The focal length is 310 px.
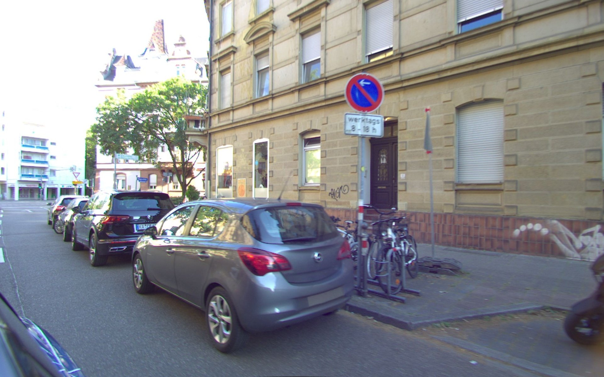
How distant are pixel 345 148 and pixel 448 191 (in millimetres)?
3576

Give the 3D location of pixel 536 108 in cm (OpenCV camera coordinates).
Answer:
(541, -173, 711)

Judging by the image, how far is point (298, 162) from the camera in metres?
12.2

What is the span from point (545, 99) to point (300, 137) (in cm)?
756

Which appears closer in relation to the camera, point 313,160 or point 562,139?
point 562,139

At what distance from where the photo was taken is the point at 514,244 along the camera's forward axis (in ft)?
23.5

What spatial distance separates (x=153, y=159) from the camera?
40.2 metres

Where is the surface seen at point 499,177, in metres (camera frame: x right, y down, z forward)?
(5.01, -0.23, 7.77)

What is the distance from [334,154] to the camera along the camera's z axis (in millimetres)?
10966

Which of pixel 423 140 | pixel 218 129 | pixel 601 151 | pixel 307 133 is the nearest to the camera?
pixel 601 151

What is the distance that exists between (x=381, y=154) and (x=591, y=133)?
5.50 m

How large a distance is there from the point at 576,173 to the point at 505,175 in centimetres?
133

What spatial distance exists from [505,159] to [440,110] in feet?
6.56

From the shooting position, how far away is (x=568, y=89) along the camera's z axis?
22.2 feet

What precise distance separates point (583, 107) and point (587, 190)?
1.70 m

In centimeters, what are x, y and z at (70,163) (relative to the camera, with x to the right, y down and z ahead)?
(-4887, -499, 6773)

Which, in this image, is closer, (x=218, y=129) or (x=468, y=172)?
(x=468, y=172)

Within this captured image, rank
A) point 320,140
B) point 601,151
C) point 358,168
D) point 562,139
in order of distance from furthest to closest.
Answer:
point 320,140 → point 358,168 → point 562,139 → point 601,151

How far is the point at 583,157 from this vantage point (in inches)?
258

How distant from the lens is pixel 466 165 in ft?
27.2

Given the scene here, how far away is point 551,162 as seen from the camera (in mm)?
6856

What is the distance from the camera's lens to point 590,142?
21.3ft
